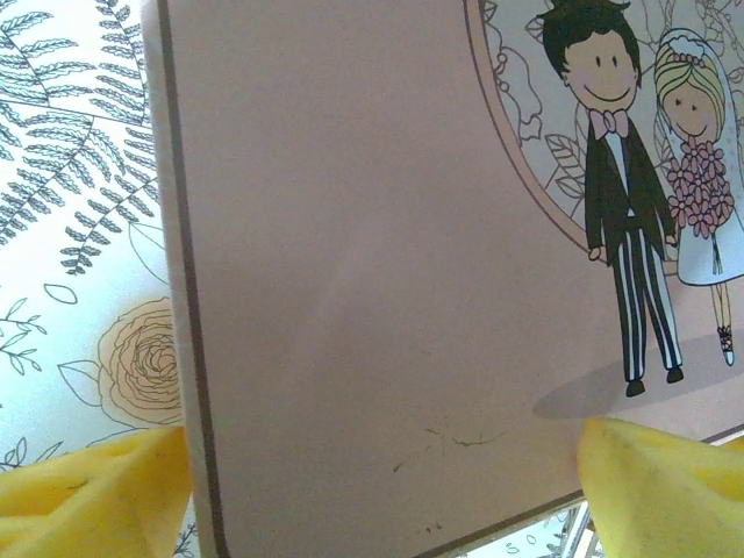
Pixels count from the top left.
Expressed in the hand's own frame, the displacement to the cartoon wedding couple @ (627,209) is 0.057 metres to the right, 0.040 metres up and 0.034 metres forward.
